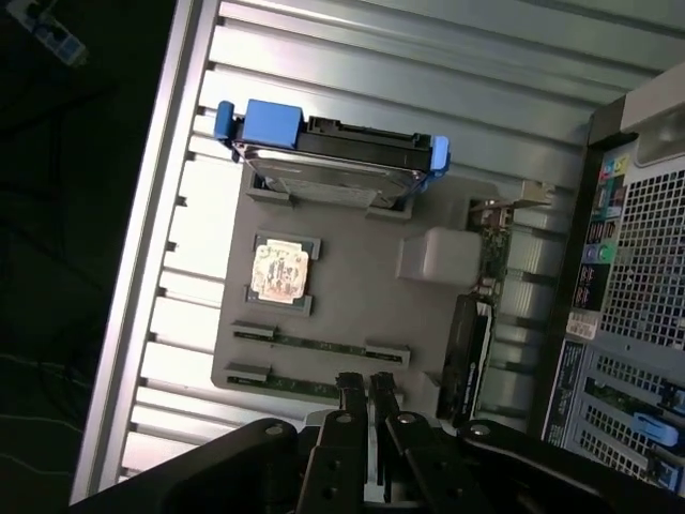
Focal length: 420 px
In this image, the depth of point (321, 320) is roughly 35.3 cm.
Given the hard drive located at (326, 150) and the square silver processor located at (280, 270), the farther one from the lens is the square silver processor.
Comparing the dark expansion card located at (468, 359) and point (376, 36), the more distant object is point (376, 36).
The camera is separated from point (56, 278) by 112.5 cm.
Relative to the camera, point (496, 146) sits at a depth of 36.4 cm.
